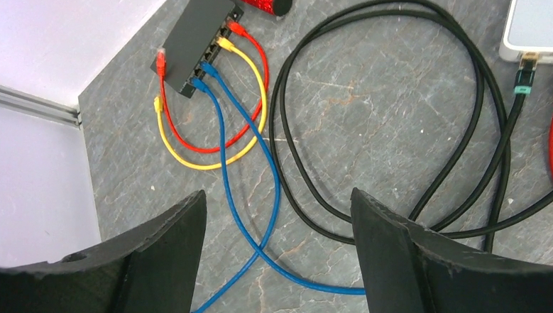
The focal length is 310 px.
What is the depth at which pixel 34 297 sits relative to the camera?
4.9 centimetres

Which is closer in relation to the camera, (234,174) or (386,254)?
(386,254)

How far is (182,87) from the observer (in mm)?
472

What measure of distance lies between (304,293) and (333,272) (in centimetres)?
4.2

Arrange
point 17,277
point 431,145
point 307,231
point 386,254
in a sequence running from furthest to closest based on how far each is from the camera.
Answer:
point 307,231, point 431,145, point 386,254, point 17,277

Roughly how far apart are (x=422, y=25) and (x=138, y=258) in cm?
35.7

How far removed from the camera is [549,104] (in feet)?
0.843

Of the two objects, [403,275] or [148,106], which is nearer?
[403,275]

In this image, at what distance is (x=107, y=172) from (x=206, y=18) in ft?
1.078

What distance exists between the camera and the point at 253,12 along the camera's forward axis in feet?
1.516

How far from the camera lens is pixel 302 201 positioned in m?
0.357

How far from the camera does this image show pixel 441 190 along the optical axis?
0.936 ft

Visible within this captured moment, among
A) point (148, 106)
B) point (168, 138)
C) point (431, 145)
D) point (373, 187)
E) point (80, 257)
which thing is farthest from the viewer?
point (148, 106)

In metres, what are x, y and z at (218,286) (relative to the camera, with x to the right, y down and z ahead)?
(-0.074, 0.166, 0.392)

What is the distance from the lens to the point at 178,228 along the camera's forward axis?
0.106 meters

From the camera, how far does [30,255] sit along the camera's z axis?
19.80 inches

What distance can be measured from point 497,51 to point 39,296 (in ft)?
1.195

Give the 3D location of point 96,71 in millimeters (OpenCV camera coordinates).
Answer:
(-385, -182, 664)

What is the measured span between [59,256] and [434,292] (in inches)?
25.19

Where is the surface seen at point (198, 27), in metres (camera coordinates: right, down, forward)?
(-0.121, -0.200, 0.479)

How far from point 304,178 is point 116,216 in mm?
371

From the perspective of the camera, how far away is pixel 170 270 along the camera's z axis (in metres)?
0.100
